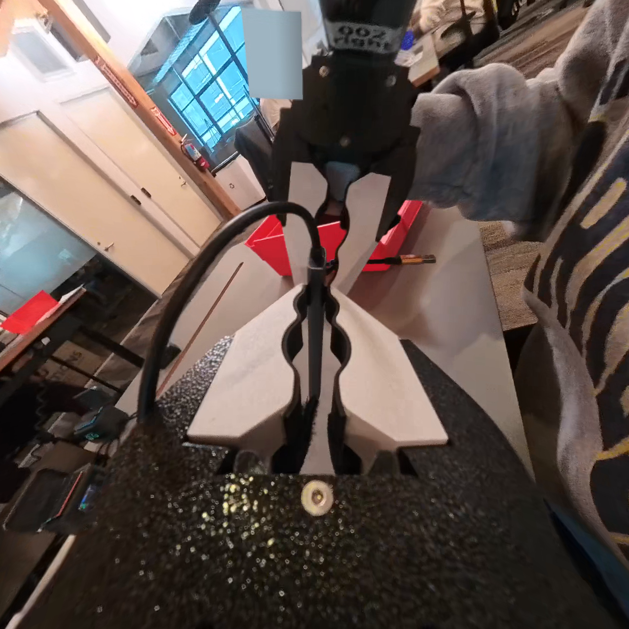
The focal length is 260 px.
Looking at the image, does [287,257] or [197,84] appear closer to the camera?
[287,257]

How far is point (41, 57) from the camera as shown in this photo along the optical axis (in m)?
3.29

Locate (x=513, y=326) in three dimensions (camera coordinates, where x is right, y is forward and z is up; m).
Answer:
(0.693, 0.917, -0.043)

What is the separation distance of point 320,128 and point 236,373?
156mm

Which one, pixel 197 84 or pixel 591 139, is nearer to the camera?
pixel 591 139

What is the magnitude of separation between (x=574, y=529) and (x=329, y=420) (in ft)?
0.64

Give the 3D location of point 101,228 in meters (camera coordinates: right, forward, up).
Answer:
(-2.870, 3.559, 1.160)

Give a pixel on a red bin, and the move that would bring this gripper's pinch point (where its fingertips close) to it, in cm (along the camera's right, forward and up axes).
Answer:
(269, 245), offset (-8.3, 32.9, 11.1)

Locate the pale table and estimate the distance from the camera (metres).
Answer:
(442,306), 0.303 metres

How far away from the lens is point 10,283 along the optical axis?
280.5 centimetres

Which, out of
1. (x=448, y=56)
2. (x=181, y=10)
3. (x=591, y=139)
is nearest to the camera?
(x=591, y=139)

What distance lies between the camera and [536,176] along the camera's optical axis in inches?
9.06

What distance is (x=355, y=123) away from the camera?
0.16 meters

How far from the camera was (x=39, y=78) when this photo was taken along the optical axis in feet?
10.68

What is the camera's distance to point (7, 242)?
2840 millimetres

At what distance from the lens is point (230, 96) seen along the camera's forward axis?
470.6 cm

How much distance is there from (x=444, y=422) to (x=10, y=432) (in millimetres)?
1997

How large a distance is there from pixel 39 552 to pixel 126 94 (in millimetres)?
3993

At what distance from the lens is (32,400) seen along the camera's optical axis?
1.29 m

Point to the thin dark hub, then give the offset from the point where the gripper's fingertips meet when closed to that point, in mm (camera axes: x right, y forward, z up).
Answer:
[315,340], offset (0, -3, -30)
